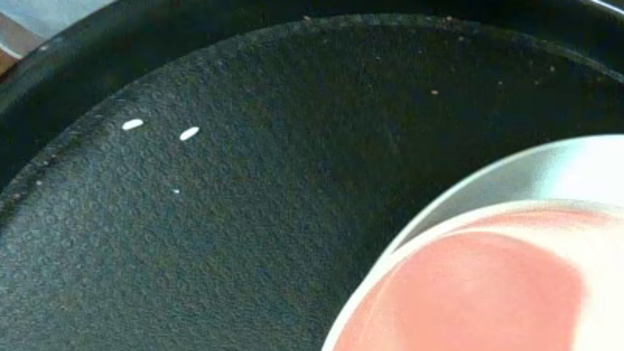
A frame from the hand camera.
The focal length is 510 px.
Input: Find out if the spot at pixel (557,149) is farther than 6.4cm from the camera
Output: Yes.
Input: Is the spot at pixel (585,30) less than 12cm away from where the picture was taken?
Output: No.
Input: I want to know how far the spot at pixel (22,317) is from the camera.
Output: 16.0cm.
